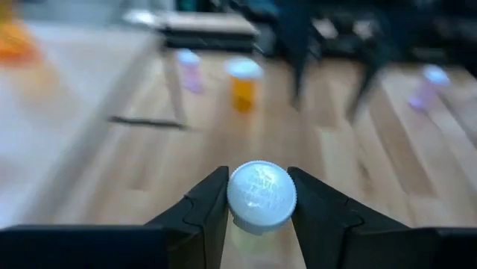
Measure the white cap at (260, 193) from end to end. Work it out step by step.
True span ≈ 2.6 cm
Edges: (251, 161), (272, 230)
Span in the image = √((272 − 251)² + (230 − 161)²) = 72 px
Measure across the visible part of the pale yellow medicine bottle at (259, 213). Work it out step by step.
True span ≈ 2.2 cm
Edges: (232, 216), (293, 211)
Span in the image = √((293 − 232)² + (216 − 211)²) = 61 px
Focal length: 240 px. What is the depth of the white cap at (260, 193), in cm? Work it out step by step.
Depth = focal length × true span ÷ span in the image = 240 × 2.6 ÷ 72 = 8.7 cm
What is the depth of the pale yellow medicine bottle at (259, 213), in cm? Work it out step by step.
Depth = focal length × true span ÷ span in the image = 240 × 2.2 ÷ 61 = 8.7 cm
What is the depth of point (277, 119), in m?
0.379
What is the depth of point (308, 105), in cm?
40.0
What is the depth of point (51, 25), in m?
0.266
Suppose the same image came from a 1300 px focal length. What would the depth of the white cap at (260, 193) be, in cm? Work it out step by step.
Depth = focal length × true span ÷ span in the image = 1300 × 2.6 ÷ 72 = 46.9 cm
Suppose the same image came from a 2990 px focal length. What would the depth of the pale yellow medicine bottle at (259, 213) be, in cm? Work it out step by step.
Depth = focal length × true span ÷ span in the image = 2990 × 2.2 ÷ 61 = 107.8 cm
